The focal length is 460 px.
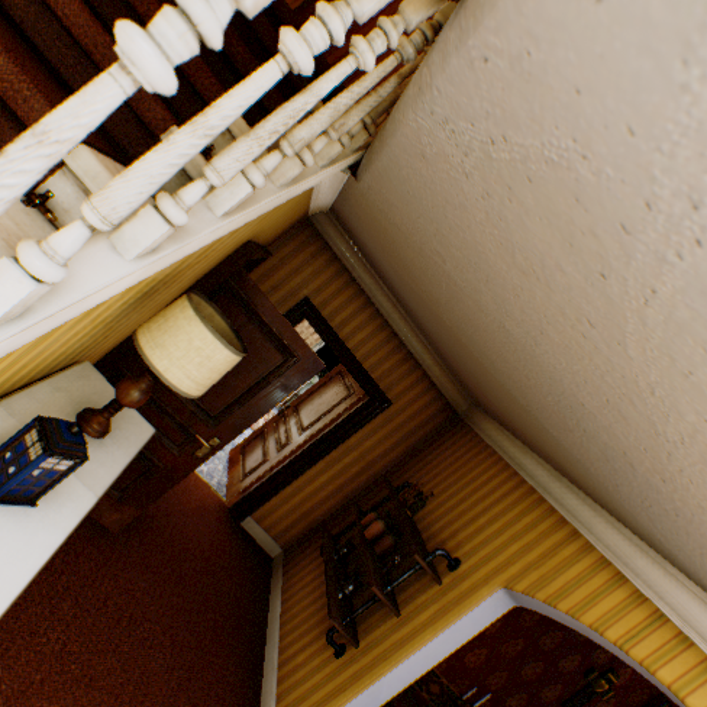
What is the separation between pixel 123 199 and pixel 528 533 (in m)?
3.67

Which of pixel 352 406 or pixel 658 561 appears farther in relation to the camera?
pixel 352 406

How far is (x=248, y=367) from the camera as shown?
3.65 meters

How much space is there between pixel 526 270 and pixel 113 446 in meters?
1.99

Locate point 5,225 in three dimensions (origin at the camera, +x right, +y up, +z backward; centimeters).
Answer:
(-86, 31, -114)

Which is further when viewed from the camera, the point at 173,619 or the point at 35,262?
the point at 173,619

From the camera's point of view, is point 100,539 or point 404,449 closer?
point 100,539

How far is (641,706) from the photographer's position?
470 centimetres

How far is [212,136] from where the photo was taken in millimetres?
925

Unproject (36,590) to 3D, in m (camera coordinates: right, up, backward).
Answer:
(-2.02, -1.52, -2.94)

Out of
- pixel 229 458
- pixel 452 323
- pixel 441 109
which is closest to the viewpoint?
pixel 441 109

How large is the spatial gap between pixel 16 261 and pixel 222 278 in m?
2.32

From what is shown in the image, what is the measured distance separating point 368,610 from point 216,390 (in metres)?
2.34

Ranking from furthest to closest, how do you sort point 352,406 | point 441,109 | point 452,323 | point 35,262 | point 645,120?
point 352,406, point 452,323, point 441,109, point 35,262, point 645,120

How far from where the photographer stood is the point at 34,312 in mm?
1015

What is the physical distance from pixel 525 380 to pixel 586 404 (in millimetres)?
632

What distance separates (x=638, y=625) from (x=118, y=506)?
3.74 meters

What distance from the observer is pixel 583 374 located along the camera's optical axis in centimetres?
179

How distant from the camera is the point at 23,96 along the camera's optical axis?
4.18 feet

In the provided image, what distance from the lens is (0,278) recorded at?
904 millimetres

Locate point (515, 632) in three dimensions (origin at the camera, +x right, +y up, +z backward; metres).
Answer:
(1.53, -2.64, -4.36)

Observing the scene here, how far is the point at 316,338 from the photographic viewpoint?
11.5 m

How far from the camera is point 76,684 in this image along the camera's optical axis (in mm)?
2750
